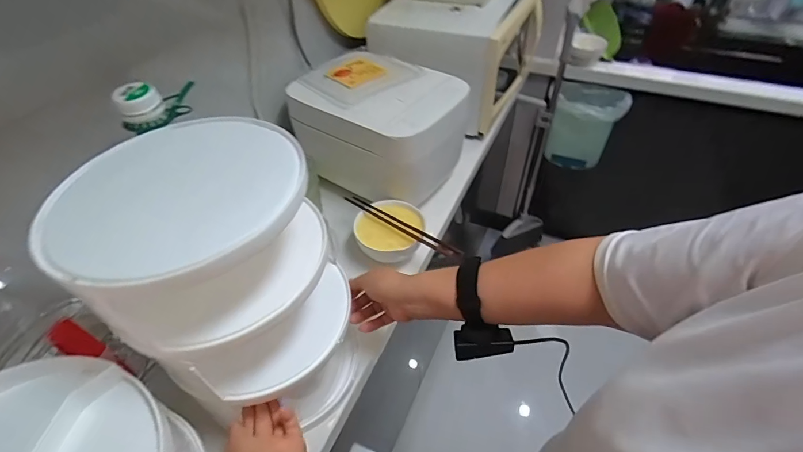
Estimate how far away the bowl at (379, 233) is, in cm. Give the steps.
Edges: (352, 226), (425, 226)
True size ≈ 13.4 cm
Size in pixels = 425 - 352 = 73 px
Focal length ≈ 400 px
Distance from the camera = focal length × true size / size in pixels = 400 × 13.4 / 73 = 73.4 cm
